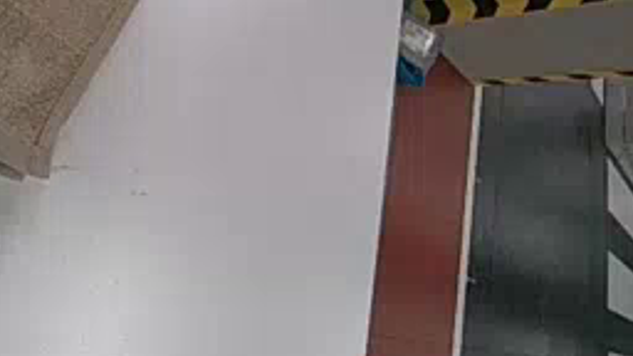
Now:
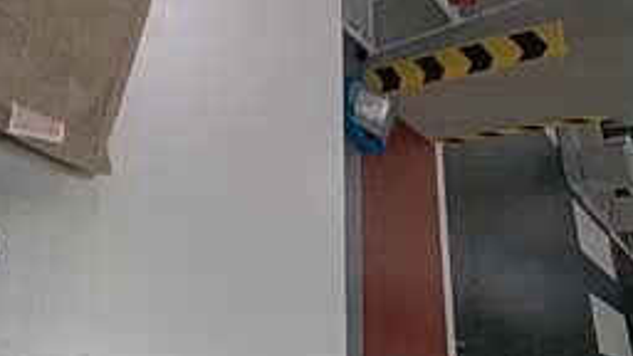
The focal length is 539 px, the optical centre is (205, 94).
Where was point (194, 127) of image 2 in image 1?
out of view
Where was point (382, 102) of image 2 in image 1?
[427, 33]
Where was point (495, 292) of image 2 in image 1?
[514, 238]
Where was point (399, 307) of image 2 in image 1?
[417, 238]
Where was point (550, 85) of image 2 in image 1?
[610, 31]
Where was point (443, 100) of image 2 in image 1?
[493, 38]
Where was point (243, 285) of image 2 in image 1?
[291, 142]
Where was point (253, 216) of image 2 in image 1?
[306, 78]
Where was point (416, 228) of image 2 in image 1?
[444, 165]
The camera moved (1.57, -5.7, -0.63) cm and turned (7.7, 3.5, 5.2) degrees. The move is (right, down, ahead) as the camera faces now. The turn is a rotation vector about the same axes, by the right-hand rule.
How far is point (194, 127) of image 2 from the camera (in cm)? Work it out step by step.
Same point in image 1: out of view, so can't triangulate
Estimated depth ~ 38.7 cm
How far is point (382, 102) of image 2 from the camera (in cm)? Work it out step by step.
Same point in image 1: (427, 33)
Lens distortion: small
Corrected for the turn = (427, 33) rotated by (-7.7, -3.5, -5.2) degrees = (385, 88)
Disparity in y = 88 - 102 = -14 px
Pixels from centre = 88 - 94 = -6 px
Depth = (focal length * move down - pixels from centre * move ahead) / disparity = (539 * (-5.7) - (-6) * (-0.63)) / (-14) = (-3072.3 - 3.78) / (-14) = -3076.08 / (-14) = 219.7 cm
